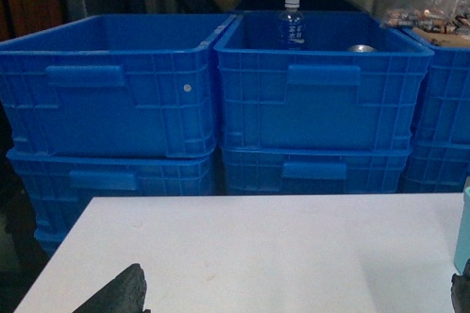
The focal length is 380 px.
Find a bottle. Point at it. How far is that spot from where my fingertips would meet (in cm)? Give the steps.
Where the fingertips would meet: pixel (304, 269), depth: about 10.0 cm
Bottle: pixel (291, 24), depth: about 82.7 cm
Ahead = object depth - fingertip depth = 82.7 - 10.0 = 72.7 cm
Right of the fingertips: about 3.4 cm
Down from the fingertips: about -36.7 cm
Straight-line distance = sqrt(ahead^2 + right^2 + down^2) = sqrt(72.7^2 + 3.4^2 + (-36.7)^2) = 81.5 cm
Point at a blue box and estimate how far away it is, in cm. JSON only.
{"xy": [118, 86], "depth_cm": 51.9}
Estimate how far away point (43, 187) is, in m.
0.613
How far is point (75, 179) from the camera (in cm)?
58.7
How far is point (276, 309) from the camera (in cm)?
40.6
